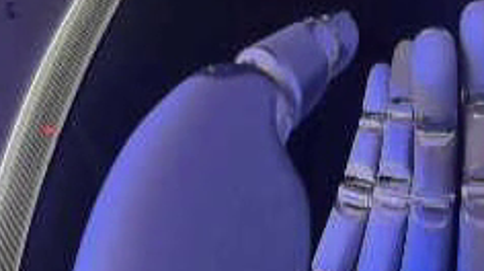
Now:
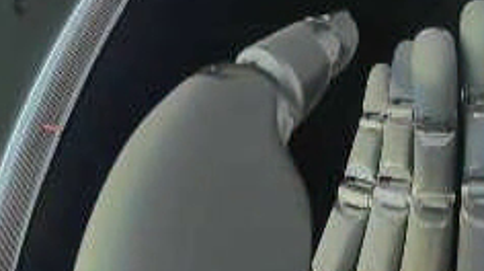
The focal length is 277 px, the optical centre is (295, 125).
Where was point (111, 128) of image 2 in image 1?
[108, 126]
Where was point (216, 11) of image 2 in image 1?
[209, 2]
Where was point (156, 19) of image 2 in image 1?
[150, 15]
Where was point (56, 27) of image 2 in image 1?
[50, 29]
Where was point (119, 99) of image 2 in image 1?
[115, 97]
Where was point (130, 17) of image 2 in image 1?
[124, 15]
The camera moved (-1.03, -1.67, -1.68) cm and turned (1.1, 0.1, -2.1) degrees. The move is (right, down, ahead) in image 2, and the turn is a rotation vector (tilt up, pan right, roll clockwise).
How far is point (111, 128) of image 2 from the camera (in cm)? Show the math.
In image 1: (108, 126)
Lens distortion: too large to triangulate
Estimated depth ≈ 111.0 cm
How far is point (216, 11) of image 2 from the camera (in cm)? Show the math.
In image 1: (209, 2)
Lens distortion: too large to triangulate
Estimated depth ≈ 106.3 cm
